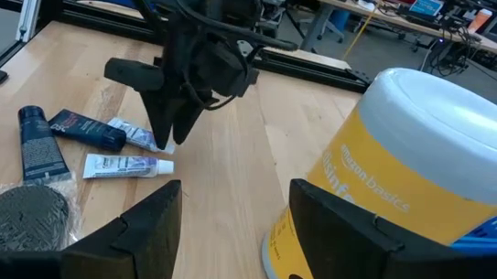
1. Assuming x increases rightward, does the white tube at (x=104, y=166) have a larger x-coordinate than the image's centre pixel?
No.
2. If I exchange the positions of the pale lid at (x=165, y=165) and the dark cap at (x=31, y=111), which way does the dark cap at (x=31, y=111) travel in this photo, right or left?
Right.
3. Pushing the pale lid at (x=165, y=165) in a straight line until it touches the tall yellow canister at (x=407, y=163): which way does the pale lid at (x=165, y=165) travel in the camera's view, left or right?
Right.
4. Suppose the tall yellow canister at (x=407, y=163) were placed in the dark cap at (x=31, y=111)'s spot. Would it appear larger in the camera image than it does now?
No.
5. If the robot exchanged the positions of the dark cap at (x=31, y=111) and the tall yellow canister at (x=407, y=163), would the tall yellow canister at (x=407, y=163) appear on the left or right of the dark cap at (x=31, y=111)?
Left.
